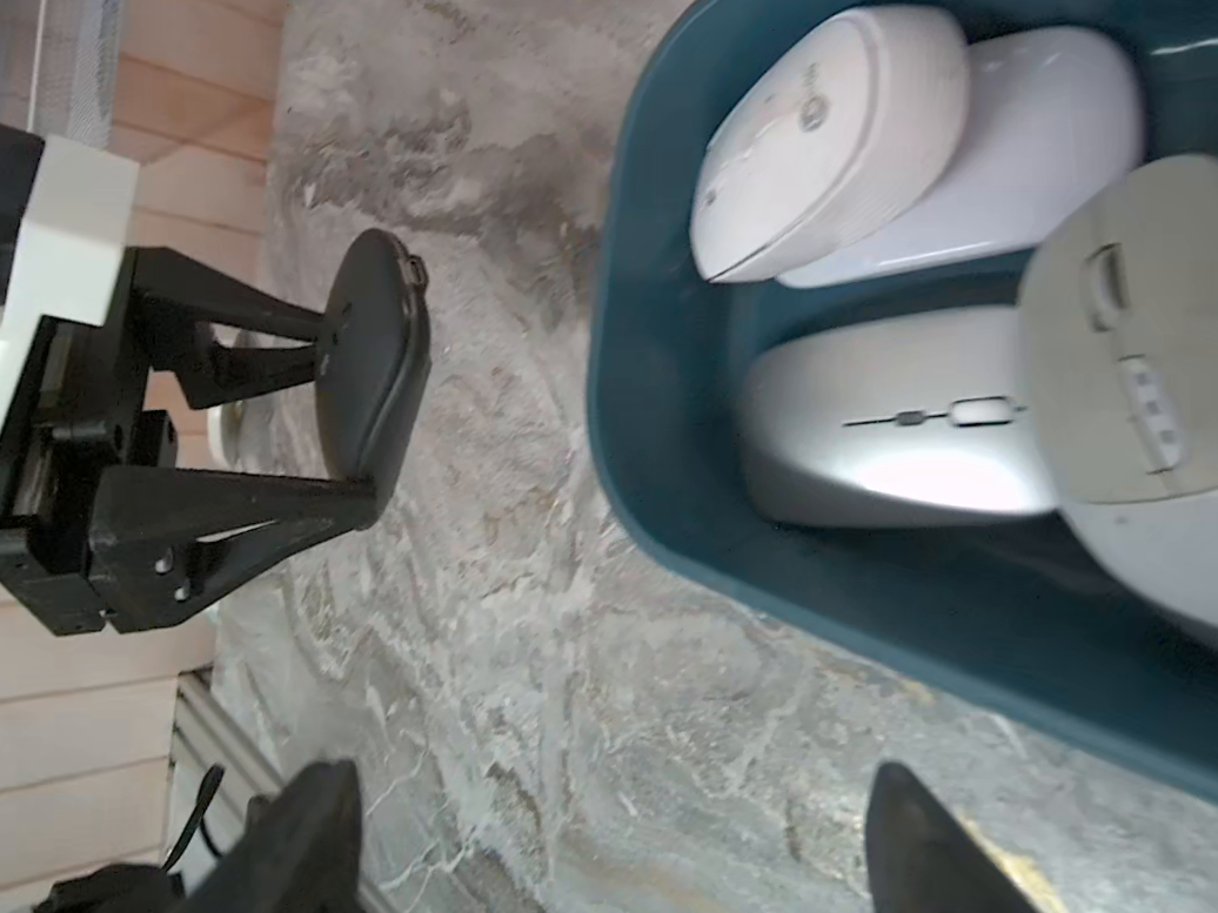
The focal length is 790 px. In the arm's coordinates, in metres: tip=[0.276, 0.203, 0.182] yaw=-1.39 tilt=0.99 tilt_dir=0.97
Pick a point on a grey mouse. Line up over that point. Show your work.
Grey mouse: pixel (879, 414)
Where the gripper would land: (985, 675)
Error right in the picture ≈ -0.041 m
Error up in the picture ≈ 0.056 m
Picture right, in the arm's axes = (cos(yaw), sin(yaw)) = (cos(-1.39), sin(-1.39)) = (0.180, -0.984)
Picture up, in the arm's axes = (-sin(yaw), cos(yaw)) = (0.984, 0.180)
Move = error right × picture right + error up × picture up = -0.041 × (0.180, -0.984) + 0.056 × (0.984, 0.180) = (0.048, 0.050) m
New position = tip + move = (0.276, 0.203) + (0.048, 0.050) = (0.324, 0.253) m
Distance to move = √(0.048² + 0.050²) = 0.069 m
Lined up before moving (within 0.02 m)? 0.069 ≥ 0.02, so no
